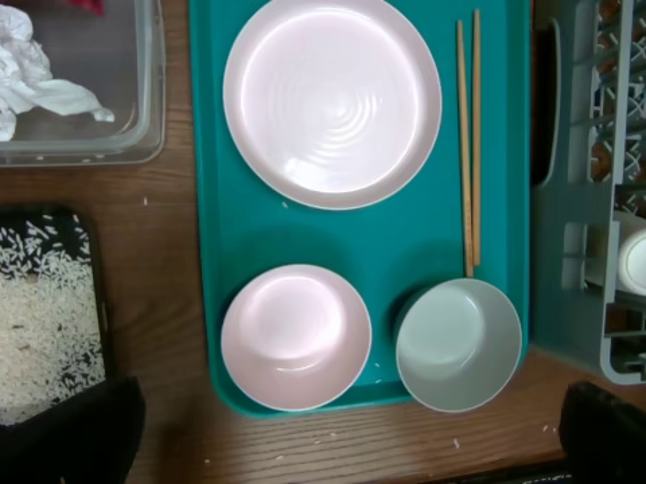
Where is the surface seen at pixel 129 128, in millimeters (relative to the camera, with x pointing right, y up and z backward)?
(-153, 91, -359)

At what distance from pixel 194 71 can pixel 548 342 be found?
39.3cm

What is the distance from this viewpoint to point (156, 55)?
0.356 metres

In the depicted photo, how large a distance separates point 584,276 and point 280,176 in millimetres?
275

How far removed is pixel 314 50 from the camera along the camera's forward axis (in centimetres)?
37.3

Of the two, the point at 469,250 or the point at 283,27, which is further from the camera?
the point at 469,250

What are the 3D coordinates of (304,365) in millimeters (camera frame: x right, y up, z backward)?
(-16, -111, -395)

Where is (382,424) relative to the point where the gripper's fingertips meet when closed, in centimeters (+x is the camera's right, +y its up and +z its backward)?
(5.2, -14.2, -32.2)

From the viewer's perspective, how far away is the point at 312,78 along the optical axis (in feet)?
1.237

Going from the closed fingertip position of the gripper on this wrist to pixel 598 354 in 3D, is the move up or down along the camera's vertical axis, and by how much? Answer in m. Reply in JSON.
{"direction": "down", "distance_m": 0.058}

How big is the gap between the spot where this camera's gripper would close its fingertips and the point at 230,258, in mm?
300

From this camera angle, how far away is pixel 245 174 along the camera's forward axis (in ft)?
1.246

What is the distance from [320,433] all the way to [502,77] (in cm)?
38.1

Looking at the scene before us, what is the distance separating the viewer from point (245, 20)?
370 millimetres

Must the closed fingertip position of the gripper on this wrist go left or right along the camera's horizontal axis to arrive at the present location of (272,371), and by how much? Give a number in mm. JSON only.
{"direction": "left", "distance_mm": 49}

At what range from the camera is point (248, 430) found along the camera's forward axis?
397 mm

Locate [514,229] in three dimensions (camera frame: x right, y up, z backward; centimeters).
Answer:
(18.8, 1.3, -41.6)

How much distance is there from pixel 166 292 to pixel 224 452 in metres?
0.153

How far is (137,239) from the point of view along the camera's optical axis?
0.371m

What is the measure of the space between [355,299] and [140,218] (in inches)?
7.49

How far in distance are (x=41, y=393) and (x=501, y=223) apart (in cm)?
42.5

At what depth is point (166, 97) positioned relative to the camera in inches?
14.46

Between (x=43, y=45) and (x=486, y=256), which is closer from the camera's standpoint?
(x=43, y=45)

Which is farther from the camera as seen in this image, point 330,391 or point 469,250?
point 469,250

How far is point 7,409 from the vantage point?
0.356 meters
